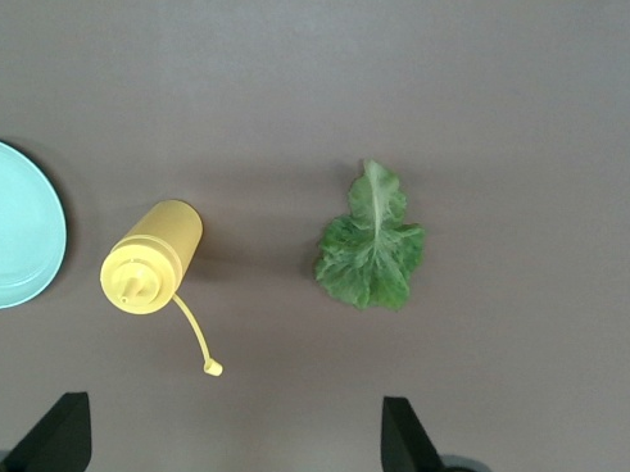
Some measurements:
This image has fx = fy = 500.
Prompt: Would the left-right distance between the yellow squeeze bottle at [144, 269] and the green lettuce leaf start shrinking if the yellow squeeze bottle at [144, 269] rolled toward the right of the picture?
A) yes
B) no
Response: A) yes

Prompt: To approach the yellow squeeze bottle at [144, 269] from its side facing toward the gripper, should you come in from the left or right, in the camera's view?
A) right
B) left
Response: A) right

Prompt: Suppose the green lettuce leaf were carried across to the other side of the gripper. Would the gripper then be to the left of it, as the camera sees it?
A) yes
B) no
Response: B) no

